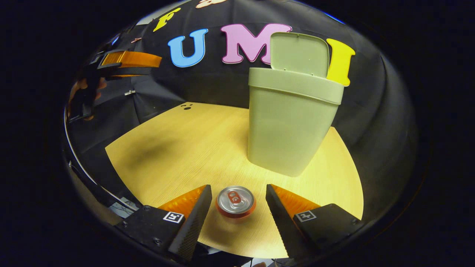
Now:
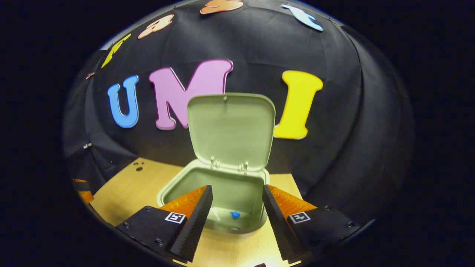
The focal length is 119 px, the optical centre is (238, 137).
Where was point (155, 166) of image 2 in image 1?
[205, 106]
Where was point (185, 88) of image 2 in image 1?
[255, 36]
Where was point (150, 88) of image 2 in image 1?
[220, 36]
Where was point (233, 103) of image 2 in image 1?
[303, 38]
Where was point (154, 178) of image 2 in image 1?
[201, 115]
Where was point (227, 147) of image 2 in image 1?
[298, 64]
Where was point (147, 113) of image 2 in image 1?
[212, 55]
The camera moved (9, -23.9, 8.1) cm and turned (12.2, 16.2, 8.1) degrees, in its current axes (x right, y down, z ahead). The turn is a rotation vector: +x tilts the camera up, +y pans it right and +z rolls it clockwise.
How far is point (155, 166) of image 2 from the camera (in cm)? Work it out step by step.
In image 1: (205, 106)
Lens distortion: too large to triangulate
Depth ≈ 63.2 cm
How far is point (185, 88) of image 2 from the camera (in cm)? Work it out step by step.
In image 1: (255, 36)
Lens distortion: too large to triangulate
Depth ≈ 36.9 cm
